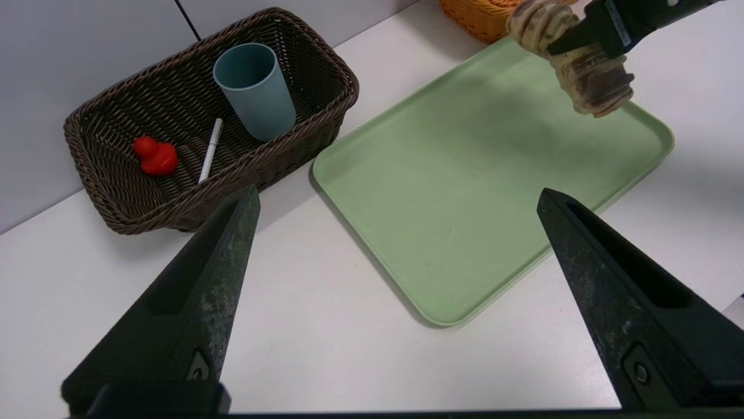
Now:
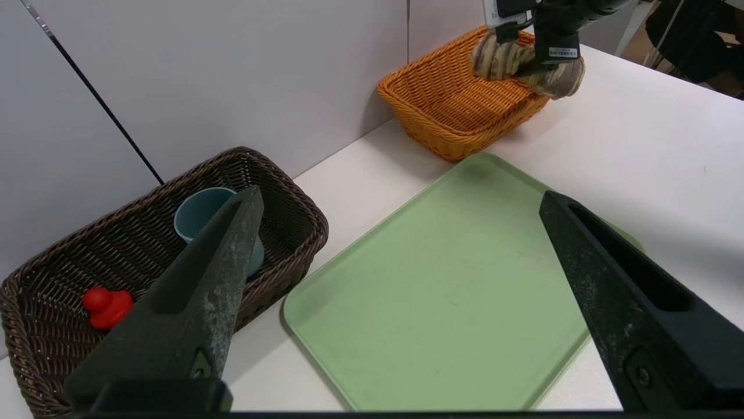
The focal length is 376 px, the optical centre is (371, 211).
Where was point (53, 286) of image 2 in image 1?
[108, 130]
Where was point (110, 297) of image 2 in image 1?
[157, 147]
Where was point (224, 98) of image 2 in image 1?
out of view
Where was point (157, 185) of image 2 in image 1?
[195, 41]
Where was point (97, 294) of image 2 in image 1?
[146, 143]
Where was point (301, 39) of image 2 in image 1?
out of view
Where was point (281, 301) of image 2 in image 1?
[311, 162]
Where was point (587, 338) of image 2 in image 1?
hidden
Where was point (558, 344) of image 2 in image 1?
hidden
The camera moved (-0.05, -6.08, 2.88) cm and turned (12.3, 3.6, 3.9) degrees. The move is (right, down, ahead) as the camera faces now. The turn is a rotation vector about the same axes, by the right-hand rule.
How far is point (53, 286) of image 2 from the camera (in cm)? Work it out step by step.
In image 1: (108, 130)
Lens distortion: small
Corrected for the turn = (108, 130) rotated by (-12.3, -3.6, -3.9) degrees = (74, 229)
Shift in y = 229 - 286 = -57 px
Pixels from centre = 229 - 211 = 18 px
Depth = (focal length × move down - pixels from centre × move ahead) / shift = (376 × (-6.08) - 18 × 2.88) / (-57) = (-2286.08 - 51.84) / (-57) = -2337.92 / (-57) = 41.0 cm
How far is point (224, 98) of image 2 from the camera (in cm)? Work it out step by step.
In image 1: out of view, so can't triangulate
Depth ≈ 43.5 cm
